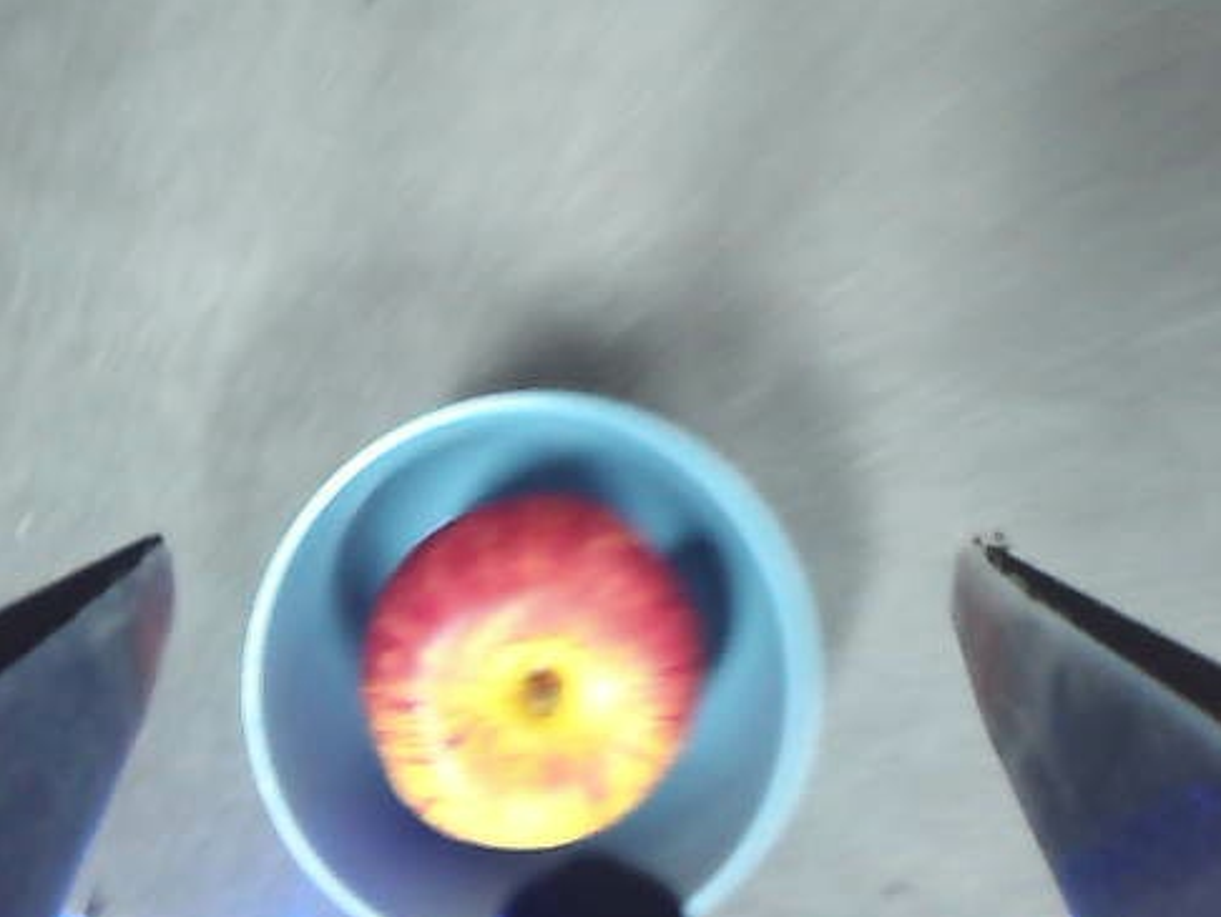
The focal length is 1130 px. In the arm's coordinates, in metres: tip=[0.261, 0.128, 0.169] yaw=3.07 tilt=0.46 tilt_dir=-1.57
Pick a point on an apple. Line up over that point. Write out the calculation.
Apple: pixel (533, 651)
Where the gripper would land: (592, 511)
Gap right in the picture ≈ -0.011 m
Gap up in the picture ≈ -0.029 m
Picture right, in the arm's axes = (cos(yaw), sin(yaw)) = (cos(3.07), sin(3.07)) = (-0.997, 0.072)
Picture up, in the arm's axes = (-sin(yaw), cos(yaw)) = (-0.072, -0.997)
Move = gap right × picture right + gap up × picture up = -0.011 × (-0.997, 0.072) + (-0.029) × (-0.072, -0.997) = (0.013, 0.028) m
New position = tip + move = (0.261, 0.128) + (0.013, 0.028) = (0.274, 0.156) m
Distance to move = √(0.013² + 0.028²) = 0.031 m
Lined up to begin with (within 0.02 m)? 0.031 ≥ 0.02, so no
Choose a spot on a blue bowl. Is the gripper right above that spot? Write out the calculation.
Blue bowl: pixel (433, 893)
Where the gripper would land: (592, 511)
Gap right in the picture ≈ -0.033 m
Gap up in the picture ≈ -0.084 m
Picture right, in the arm's axes = (cos(yaw), sin(yaw)) = (cos(3.07), sin(3.07)) = (-0.997, 0.072)
Picture up, in the arm's axes = (-sin(yaw), cos(yaw)) = (-0.072, -0.997)
Move = gap right × picture right + gap up × picture up = -0.033 × (-0.997, 0.072) + (-0.084) × (-0.072, -0.997) = (0.039, 0.081) m
New position = tip + move = (0.261, 0.128) + (0.039, 0.081) = (0.300, 0.209) m
Distance to move = √(0.039² + 0.081²) = 0.090 m
Lined up (within 0.02 m)? 0.090 ≥ 0.02, so no
